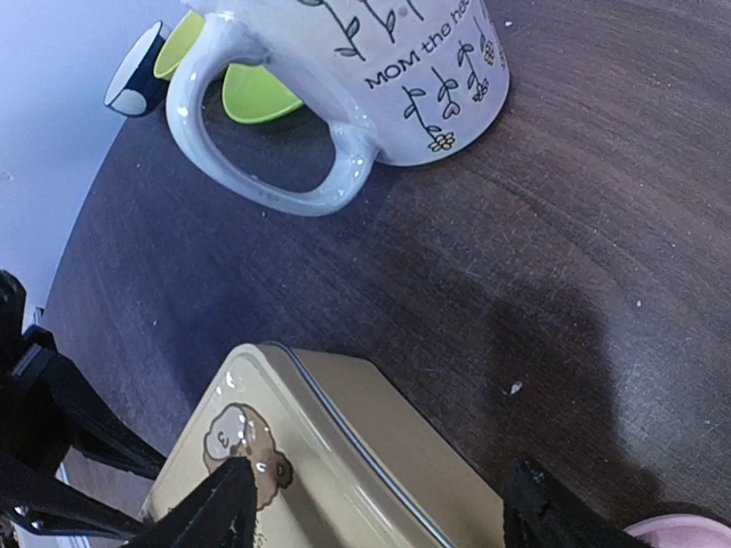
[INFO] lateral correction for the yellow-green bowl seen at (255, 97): left by 0.083 metres
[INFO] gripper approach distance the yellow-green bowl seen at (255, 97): 0.210 metres
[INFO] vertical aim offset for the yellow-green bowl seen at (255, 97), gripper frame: up by 0.100 metres
